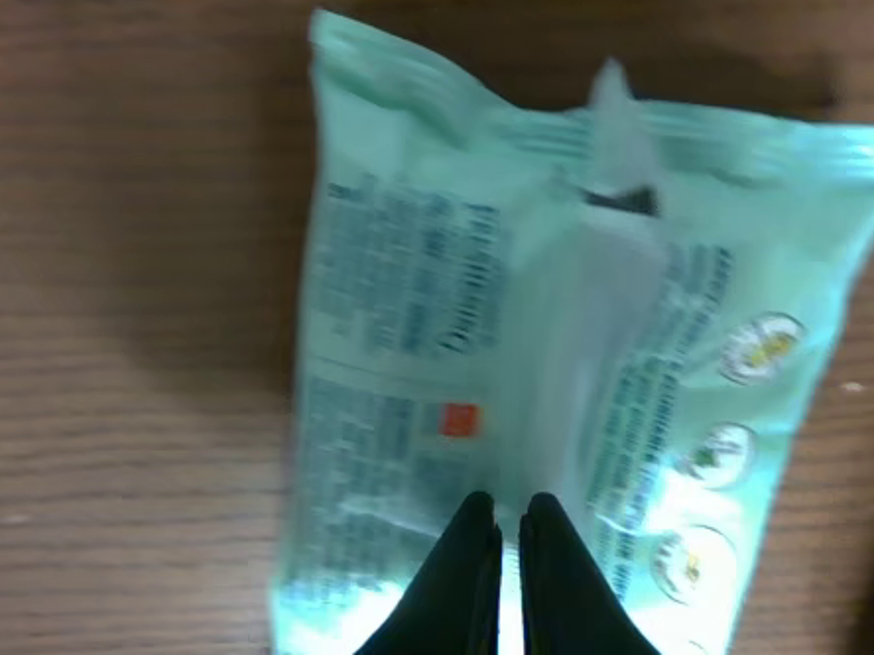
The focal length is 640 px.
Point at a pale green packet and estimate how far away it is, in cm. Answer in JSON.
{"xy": [567, 347], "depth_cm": 8.8}
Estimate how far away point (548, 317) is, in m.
0.087
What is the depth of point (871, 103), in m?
0.104
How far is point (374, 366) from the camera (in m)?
0.087
